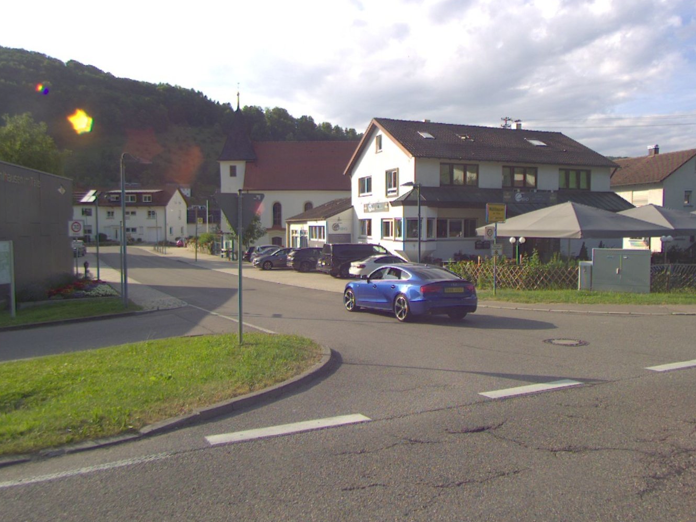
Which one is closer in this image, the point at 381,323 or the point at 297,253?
the point at 381,323

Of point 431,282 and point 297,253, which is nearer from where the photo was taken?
point 431,282

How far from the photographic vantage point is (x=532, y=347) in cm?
851

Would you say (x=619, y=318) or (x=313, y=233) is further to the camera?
(x=313, y=233)

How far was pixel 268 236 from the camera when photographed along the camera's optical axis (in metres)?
64.1

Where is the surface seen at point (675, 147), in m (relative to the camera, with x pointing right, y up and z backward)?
(28.51, 9.52, -45.11)

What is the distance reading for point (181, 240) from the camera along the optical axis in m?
76.2

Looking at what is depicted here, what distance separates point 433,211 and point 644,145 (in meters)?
28.8

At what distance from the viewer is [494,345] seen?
8.61 m

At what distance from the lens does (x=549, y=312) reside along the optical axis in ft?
44.1

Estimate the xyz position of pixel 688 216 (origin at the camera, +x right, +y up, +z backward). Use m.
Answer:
(16.51, 2.08, -25.20)

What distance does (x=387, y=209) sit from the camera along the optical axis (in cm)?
3458

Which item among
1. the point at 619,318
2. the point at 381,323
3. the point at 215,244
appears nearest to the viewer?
the point at 381,323

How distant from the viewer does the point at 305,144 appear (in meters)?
67.3

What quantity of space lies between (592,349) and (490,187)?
86.1ft

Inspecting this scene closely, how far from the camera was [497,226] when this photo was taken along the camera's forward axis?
24006 mm

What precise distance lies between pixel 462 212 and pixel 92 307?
23.5 meters

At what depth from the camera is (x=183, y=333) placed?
395 inches

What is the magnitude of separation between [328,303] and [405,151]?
17144mm

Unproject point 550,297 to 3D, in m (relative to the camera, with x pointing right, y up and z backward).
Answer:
(6.60, -1.14, -16.91)

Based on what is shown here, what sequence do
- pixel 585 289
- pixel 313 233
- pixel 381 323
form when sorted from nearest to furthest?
pixel 381 323, pixel 585 289, pixel 313 233

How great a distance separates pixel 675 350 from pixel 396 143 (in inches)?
1047

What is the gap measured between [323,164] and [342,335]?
57.0 meters
